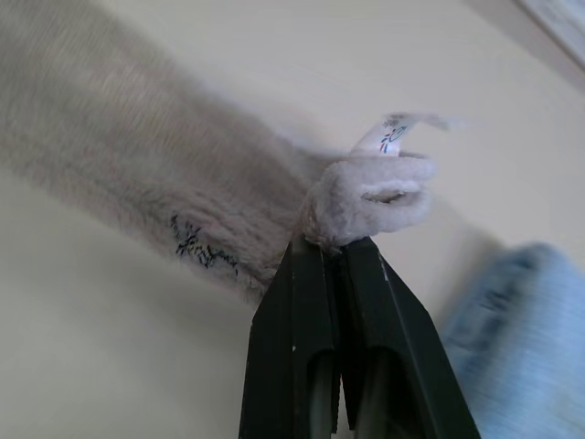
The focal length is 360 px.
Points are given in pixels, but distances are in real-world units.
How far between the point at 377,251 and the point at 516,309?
12.3cm

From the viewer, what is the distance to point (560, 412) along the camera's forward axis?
0.422 feet

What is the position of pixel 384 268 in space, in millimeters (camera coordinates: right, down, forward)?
(18, 9, 69)

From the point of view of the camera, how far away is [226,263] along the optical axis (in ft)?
0.318

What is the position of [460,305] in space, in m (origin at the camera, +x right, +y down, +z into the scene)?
(0.088, 0.045, 0.184)

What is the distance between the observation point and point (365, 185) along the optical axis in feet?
0.254

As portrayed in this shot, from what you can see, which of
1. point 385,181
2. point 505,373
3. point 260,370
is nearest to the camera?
point 260,370

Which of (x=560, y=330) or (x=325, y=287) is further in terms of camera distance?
(x=560, y=330)

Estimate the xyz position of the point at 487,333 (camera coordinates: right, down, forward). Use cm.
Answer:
(8.6, 5.0, 15.5)

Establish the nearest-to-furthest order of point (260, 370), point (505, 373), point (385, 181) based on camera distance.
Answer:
point (260, 370), point (385, 181), point (505, 373)

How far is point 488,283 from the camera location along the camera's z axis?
185mm

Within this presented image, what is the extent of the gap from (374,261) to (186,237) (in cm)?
5.4

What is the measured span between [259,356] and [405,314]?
0.089ft

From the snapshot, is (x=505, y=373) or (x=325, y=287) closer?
(x=325, y=287)

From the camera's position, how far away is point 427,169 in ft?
0.302

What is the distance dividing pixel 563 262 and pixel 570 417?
0.068 metres

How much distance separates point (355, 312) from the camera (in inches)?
2.50

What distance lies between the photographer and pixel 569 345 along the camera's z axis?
0.142 metres

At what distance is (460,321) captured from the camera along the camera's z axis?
175 mm

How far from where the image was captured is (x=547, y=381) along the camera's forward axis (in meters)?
0.131

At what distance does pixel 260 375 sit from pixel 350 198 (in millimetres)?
38
